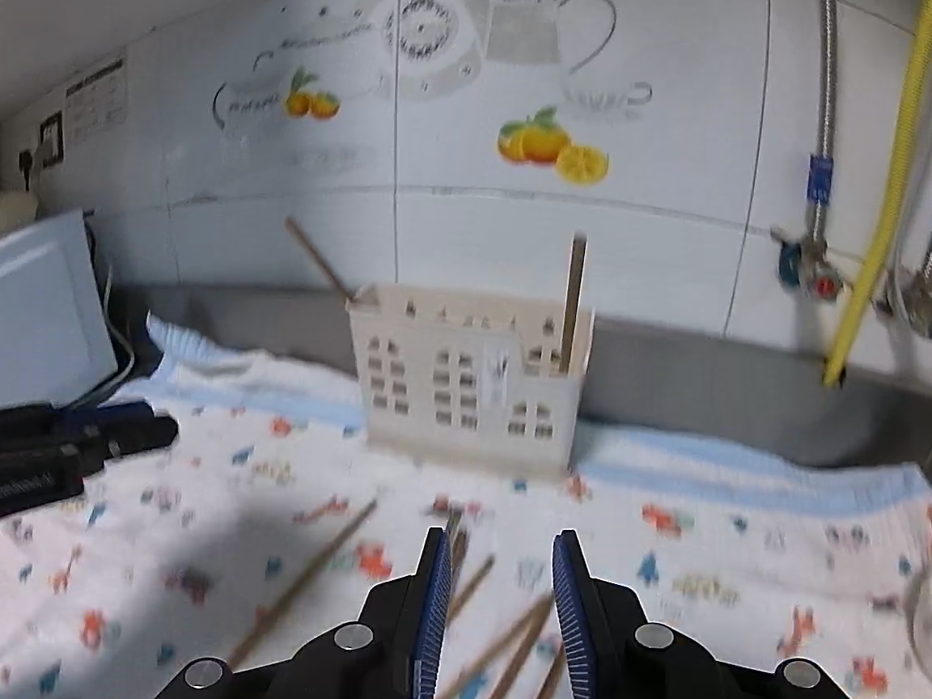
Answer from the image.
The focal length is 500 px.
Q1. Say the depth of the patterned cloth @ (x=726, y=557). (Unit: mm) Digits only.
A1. 357

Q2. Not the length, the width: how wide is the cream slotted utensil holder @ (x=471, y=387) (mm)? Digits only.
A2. 187

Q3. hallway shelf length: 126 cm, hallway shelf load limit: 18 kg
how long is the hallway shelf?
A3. 126 cm

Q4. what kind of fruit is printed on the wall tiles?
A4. orange citrus fruit with leaves

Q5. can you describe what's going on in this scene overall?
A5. a dark two-fingered gripper is reaching over a white cloth with small colorful prints, where several thin brown sticks are lying. behind them is a cream basket with slots and a couple of sticks poking out. the back wall is tiled with kitchen-themed pictures, and there are pipes and a valve on the right.

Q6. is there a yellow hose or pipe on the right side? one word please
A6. yes

